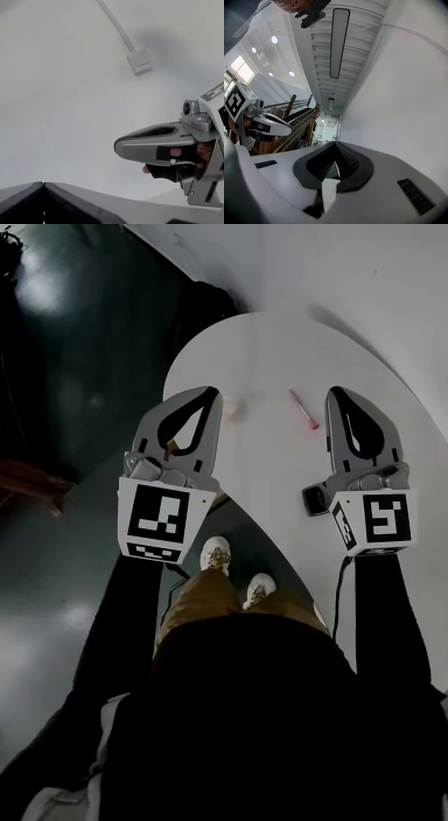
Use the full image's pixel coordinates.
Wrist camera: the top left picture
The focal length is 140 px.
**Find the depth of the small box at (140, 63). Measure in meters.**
The distance between the lens and the small box at (140, 63) is 0.607 m.

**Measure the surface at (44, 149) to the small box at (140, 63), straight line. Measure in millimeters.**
The Euclidean distance from the surface at (44, 149) to the small box at (140, 63) measures 579 mm.

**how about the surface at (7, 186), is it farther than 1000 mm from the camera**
no

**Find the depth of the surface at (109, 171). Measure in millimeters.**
The surface at (109, 171) sits 617 mm from the camera.

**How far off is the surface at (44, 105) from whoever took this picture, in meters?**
In camera coordinates, the surface at (44, 105) has a depth of 0.606 m.

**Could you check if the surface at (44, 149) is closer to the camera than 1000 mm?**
yes

